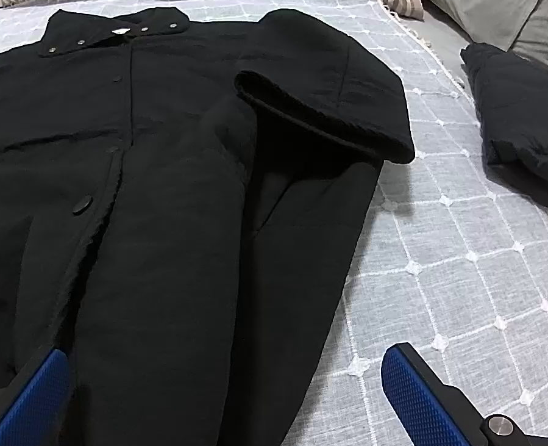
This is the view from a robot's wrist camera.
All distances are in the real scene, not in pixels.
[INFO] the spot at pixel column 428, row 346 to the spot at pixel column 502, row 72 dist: 16 inches.
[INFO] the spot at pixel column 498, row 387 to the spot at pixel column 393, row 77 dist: 12 inches.
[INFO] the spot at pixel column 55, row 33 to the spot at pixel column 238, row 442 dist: 25 inches.
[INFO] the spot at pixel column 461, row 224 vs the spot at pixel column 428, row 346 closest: The spot at pixel column 428, row 346.
